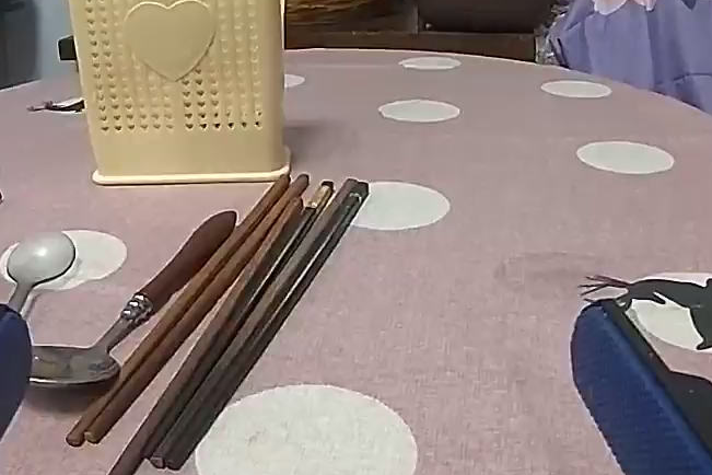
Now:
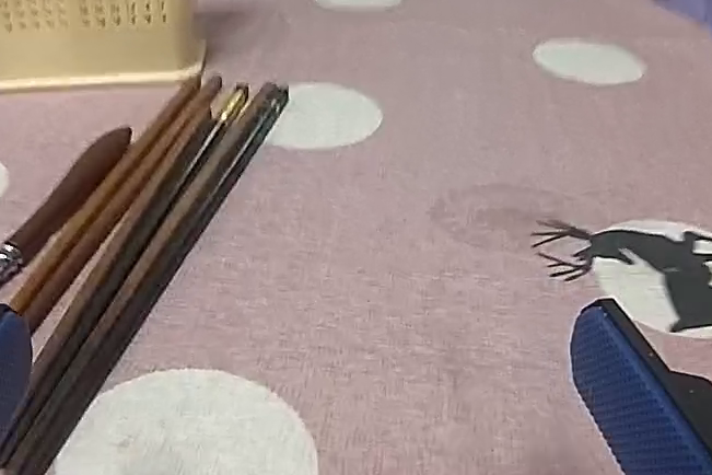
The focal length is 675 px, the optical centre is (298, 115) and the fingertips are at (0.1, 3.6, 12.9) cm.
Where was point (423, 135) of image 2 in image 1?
[485, 217]
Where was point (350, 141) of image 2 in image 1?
[423, 224]
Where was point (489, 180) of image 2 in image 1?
[542, 249]
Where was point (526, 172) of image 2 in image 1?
[573, 242]
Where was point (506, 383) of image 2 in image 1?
[562, 389]
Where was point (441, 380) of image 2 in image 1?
[510, 387]
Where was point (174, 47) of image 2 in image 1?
[267, 150]
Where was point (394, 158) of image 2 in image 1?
[461, 235]
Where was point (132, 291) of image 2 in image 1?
[250, 332]
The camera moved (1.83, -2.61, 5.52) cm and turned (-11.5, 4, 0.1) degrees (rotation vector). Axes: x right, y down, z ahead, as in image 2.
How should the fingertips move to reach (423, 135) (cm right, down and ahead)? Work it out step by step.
Same point in image 1: (485, 217)
Lens distortion: too large to triangulate
Depth by eye: about 31.7 cm
Right of the camera = (x - centre x) * depth / focal length = (423 - 298) * 31.7 / 675 = 5.9 cm
Down from the camera = (y - centre y) * depth / focal length = (135 - 115) * 31.7 / 675 = 0.9 cm
Offset = (right, down, depth) - fingertips = (5.9, 0.9, 31.7) - (0.1, 3.6, 12.9) = (5.8, -2.7, 18.8) cm
Would closing now pinch that exact spot? no
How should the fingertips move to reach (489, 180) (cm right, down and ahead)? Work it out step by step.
Same point in image 1: (542, 249)
Lens distortion: too large to triangulate
Depth by eye: about 27.9 cm
Right of the camera: about 8.1 cm
Down from the camera: about 2.8 cm
Offset = (right, down, depth) - fingertips = (8.1, 2.8, 27.9) - (0.1, 3.6, 12.9) = (8.0, -0.8, 15.0) cm
Would closing now pinch that exact spot? no
